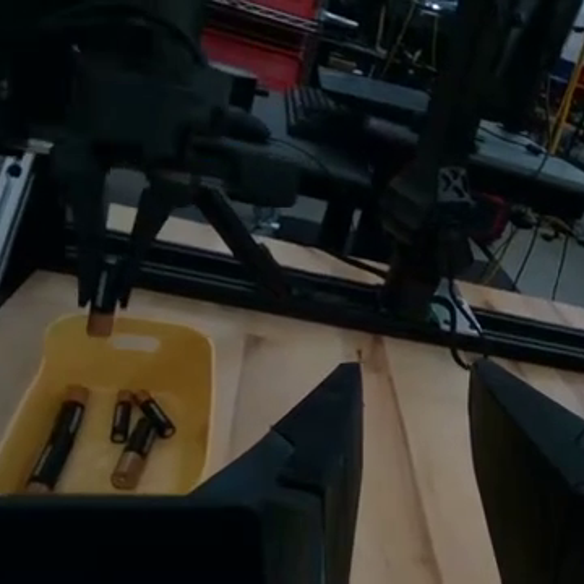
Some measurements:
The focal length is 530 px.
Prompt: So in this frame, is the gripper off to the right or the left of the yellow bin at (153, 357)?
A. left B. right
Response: B

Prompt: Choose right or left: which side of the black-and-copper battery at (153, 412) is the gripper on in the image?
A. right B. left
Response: A

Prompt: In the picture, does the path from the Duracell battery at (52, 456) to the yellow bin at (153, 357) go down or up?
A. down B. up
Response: B

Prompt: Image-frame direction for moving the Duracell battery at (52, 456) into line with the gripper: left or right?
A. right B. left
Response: A

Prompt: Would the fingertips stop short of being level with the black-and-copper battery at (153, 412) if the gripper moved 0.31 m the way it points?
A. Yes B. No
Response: B

